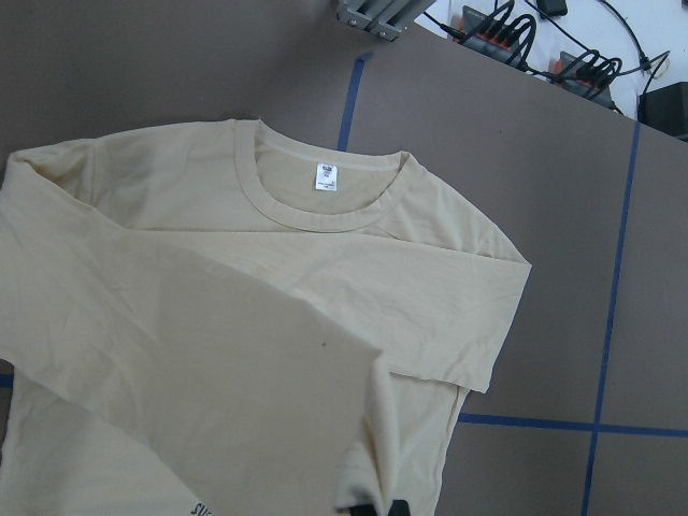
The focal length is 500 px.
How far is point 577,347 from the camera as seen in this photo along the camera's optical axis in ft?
1.988

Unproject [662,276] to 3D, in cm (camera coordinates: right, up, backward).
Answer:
(42.6, -2.1, -66.8)

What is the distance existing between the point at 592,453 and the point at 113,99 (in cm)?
65.0

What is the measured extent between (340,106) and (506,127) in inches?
8.05

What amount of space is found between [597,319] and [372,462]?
1.720ft

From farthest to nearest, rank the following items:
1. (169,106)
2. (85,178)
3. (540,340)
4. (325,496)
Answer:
1. (540,340)
2. (169,106)
3. (85,178)
4. (325,496)

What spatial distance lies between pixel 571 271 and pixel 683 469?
344 mm

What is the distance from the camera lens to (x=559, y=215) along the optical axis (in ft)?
1.956

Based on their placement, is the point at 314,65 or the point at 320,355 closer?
the point at 320,355

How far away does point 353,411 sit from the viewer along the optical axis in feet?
0.703

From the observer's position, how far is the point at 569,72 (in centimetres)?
72.0

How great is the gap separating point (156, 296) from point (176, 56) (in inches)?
8.41

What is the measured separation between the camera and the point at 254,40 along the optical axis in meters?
0.452

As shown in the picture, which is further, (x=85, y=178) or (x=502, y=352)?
(x=502, y=352)

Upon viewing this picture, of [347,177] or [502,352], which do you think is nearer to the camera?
[347,177]

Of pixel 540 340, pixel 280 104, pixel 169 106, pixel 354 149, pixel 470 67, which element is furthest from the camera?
pixel 540 340

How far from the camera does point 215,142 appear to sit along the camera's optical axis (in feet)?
1.427

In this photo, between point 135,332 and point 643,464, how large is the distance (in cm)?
65.3

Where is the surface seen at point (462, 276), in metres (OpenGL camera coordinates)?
(0.127, -0.017, -0.536)

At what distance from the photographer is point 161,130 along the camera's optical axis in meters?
0.418

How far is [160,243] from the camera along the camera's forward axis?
40.0 cm

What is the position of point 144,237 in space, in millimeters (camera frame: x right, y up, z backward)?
(-163, 20, -408)

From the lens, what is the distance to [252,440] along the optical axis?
0.780 ft
